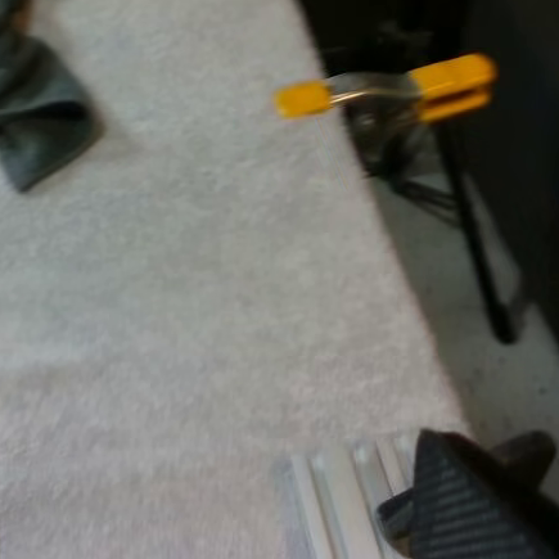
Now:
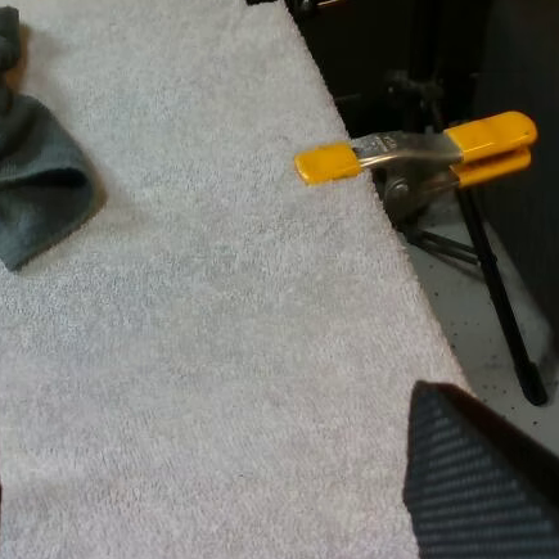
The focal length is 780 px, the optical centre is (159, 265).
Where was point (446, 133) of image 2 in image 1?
[410, 73]
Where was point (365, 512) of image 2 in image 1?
[314, 386]
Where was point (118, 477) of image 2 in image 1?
[110, 362]
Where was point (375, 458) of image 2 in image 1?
[326, 345]
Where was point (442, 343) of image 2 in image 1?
[391, 253]
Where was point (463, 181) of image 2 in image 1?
[425, 118]
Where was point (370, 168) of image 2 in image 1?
[341, 104]
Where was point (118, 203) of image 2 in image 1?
[115, 134]
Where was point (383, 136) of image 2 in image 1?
[353, 75]
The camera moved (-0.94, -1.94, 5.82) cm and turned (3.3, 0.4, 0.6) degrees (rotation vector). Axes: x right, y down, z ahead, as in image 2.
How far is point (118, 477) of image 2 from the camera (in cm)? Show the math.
Match in image 1: (110, 362)
Lens distortion: small
With the camera's turn undone = (110, 362) rotated by (-3.3, -0.4, -0.6) degrees = (105, 409)
Parallax in y = 409 - 477 = -68 px
Pixels from centre = 409 - 265 = 144 px
Depth = (focal length * move down - pixels from centre * move ahead) / parallax = (780 * (-1.94) - 144 * 5.82) / (-68) = (-1513.2 - 838.08) / (-68) = -2351.28 / (-68) = 34.6 cm
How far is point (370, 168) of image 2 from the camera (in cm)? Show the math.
Match in image 1: (341, 104)
Lens distortion: small
With the camera's turn undone = (341, 104) rotated by (-3.3, -0.4, -0.6) degrees = (332, 149)
Parallax in x = 332 - 370 = -38 px
Pixels from centre = 332 - 159 = 173 px
Depth = (focal length * move right - pixels from centre * move ahead) / parallax = (780 * (-0.94) - 173 * 5.82) / (-38) = (-733.2 - 1006.86) / (-38) = -1740.06 / (-38) = 45.8 cm
